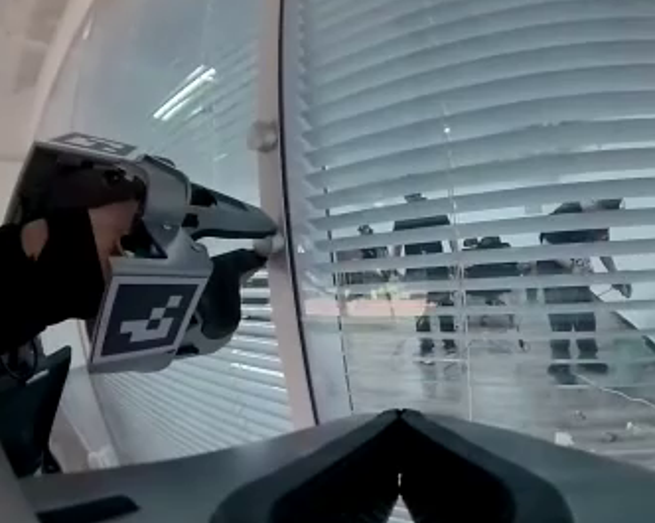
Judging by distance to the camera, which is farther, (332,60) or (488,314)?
(332,60)

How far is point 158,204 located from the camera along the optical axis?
16.6 centimetres

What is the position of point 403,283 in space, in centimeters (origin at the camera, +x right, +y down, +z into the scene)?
(6.3, 1.9, 24.4)

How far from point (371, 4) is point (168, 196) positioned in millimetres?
265

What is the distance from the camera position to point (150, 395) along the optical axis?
609 millimetres

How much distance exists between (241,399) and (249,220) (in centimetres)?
28.0

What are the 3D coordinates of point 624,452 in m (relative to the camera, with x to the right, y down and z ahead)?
(0.222, 0.157, 0.134)

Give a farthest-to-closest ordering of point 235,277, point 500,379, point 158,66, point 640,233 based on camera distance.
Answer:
point 158,66, point 235,277, point 500,379, point 640,233

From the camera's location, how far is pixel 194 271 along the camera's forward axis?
0.487 feet

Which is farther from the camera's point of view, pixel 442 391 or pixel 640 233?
pixel 442 391

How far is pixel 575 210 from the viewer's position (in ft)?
0.524

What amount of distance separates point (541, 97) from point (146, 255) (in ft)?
0.900

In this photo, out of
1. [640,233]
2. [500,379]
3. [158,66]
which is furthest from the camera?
[158,66]

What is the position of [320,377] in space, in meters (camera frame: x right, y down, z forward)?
(-0.010, 0.119, 0.298)

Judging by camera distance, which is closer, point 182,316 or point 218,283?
point 182,316

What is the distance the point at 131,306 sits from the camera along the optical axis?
0.424ft

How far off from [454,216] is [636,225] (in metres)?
0.137

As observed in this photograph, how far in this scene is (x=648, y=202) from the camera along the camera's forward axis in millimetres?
126

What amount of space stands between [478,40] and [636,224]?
0.631ft

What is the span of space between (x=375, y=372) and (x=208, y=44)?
0.507 m

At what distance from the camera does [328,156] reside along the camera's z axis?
0.282 m

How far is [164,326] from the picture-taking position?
0.491 feet

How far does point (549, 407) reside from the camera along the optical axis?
0.569 ft
